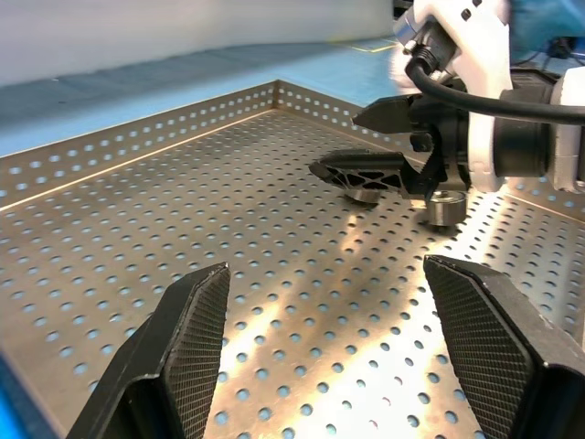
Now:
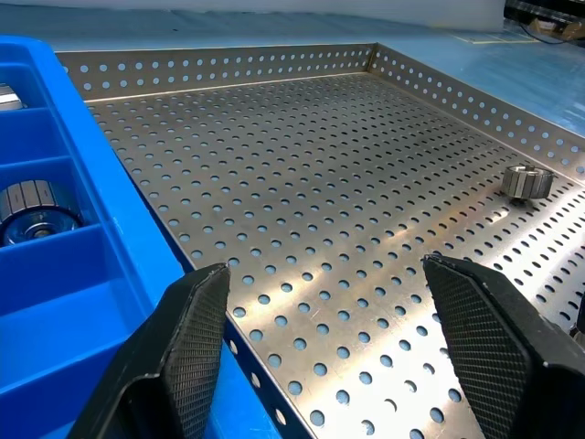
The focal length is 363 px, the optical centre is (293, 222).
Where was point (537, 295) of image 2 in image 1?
hidden
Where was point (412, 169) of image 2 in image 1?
[336, 216]
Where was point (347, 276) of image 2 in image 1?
[287, 374]
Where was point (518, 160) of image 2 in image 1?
hidden
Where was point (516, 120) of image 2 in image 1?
hidden
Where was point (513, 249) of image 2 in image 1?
hidden
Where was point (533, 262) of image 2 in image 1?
hidden
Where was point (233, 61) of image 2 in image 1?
[129, 136]
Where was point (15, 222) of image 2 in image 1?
out of view
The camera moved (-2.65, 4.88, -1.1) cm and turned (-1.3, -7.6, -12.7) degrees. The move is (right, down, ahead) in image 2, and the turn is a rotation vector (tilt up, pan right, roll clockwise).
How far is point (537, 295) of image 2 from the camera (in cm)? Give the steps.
Same point in image 1: hidden, so can't triangulate
Depth by eye ≈ 23.5 cm
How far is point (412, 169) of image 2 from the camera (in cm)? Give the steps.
Same point in image 1: (336, 216)
Lens distortion: small
Without the rotation = (336, 216) rotated by (1.3, 7.6, 12.7) degrees = (387, 223)
Shift in y = 223 − 169 = 54 px
Pixels from centre = 223 − 222 = 1 px
Depth = (focal length × move down − pixels from centre × move ahead) ÷ shift = (363 × 4.88 − 1 × (-1.1)) ÷ 54 = (1771.44 − (-1.1)) ÷ 54 = 1772.54 ÷ 54 = 32.8 cm
